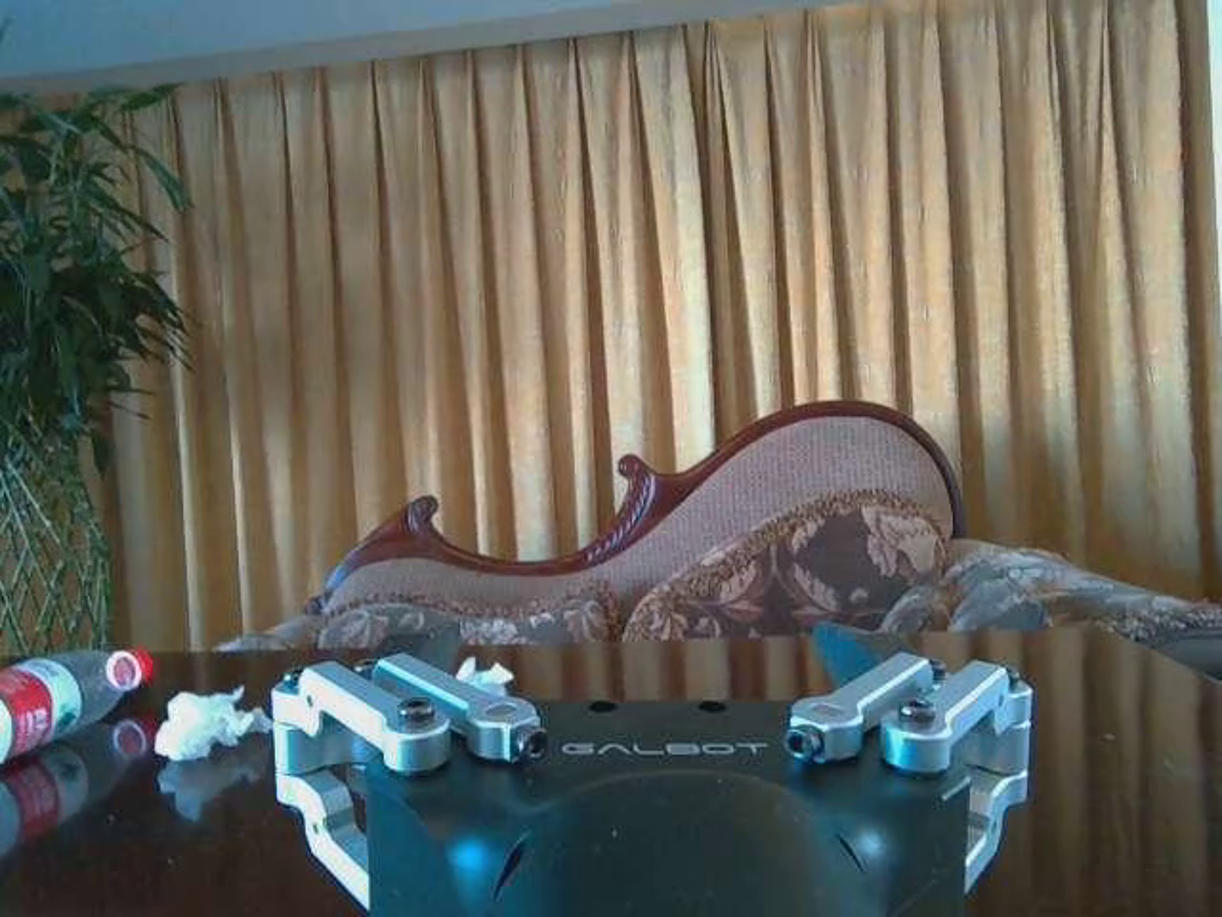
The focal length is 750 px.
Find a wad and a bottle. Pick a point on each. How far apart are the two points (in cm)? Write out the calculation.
Wad: pixel (207, 719), depth ≈ 52.2 cm
Bottle: pixel (58, 698), depth ≈ 54.8 cm
Difference across the image ≈ 12.4 cm
Depth difference = 54.8 - 52.2 = 2.6 cm
Straight-line distance = √(difference across the image² + depth difference²) = √(12.4² + 2.6²) = 12.7 cm
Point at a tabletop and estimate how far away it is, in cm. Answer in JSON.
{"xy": [1108, 767], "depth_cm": 43.1}
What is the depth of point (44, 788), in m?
0.484
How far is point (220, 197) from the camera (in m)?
2.601
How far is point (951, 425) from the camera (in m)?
2.383
